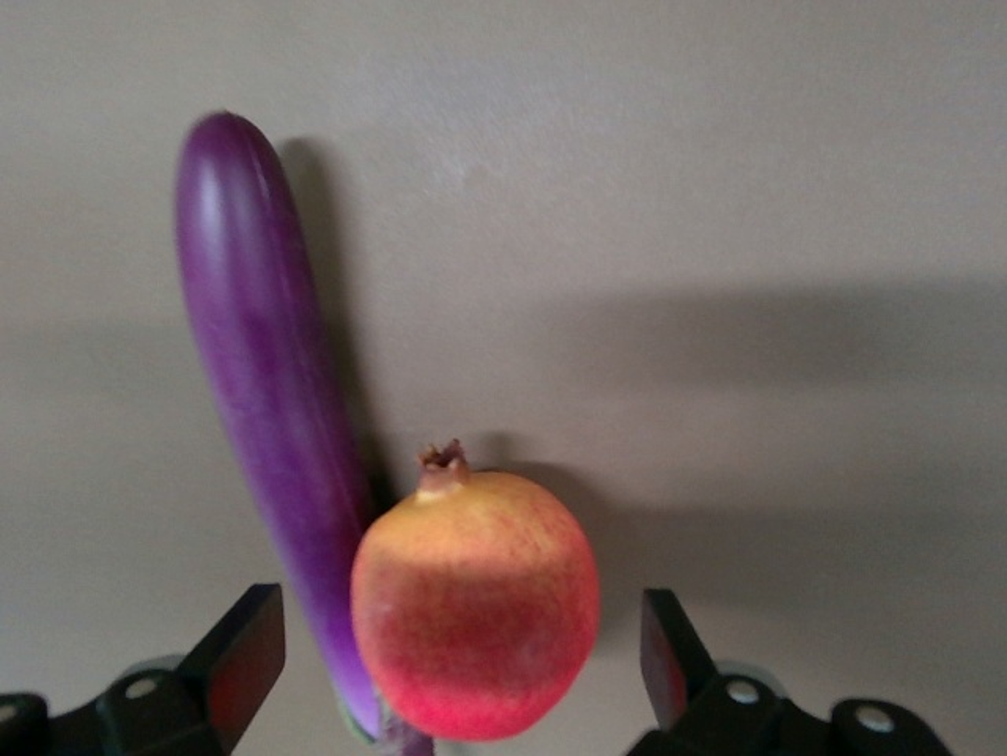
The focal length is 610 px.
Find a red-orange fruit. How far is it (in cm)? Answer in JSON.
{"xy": [472, 607], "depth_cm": 15.8}
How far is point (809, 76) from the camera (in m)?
0.170
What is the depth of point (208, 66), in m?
0.210
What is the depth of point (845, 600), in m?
0.200
